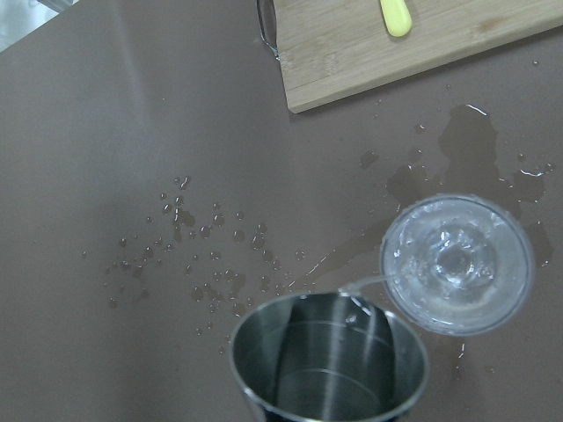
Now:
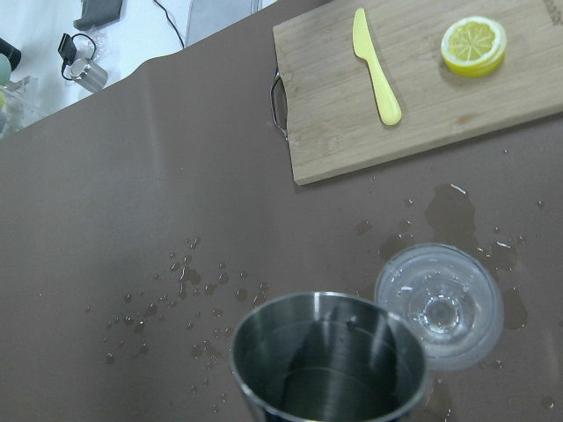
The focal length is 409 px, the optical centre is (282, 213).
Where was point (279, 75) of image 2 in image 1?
out of view
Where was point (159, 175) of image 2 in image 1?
[140, 107]
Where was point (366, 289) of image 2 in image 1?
[372, 228]
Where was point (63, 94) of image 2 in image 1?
[29, 17]
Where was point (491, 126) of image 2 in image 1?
[519, 31]
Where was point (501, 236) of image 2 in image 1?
[527, 163]
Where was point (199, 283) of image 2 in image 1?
[193, 225]
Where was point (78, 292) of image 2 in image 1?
[72, 237]
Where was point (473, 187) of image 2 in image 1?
[495, 108]
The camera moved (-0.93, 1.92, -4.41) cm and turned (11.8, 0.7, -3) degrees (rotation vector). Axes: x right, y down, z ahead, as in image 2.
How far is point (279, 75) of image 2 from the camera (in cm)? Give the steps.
Same point in image 1: out of view, so can't triangulate
Depth by eye ≈ 54.3 cm
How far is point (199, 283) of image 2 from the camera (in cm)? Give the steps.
Same point in image 1: (193, 225)
Lens distortion: small
With the camera's turn undone = (193, 225) rotated by (-11.8, -0.7, 3) degrees = (183, 306)
Disparity in y = 306 - 283 = 23 px
Pixels from centre = 306 - 213 = 93 px
Depth = (focal length × move down - pixels from centre × move ahead) / disparity = (409 × 1.92 - 93 × (-4.41)) / 23 = (785.28 - (-410.13)) / 23 = 1195.41 / 23 = 52.0 cm
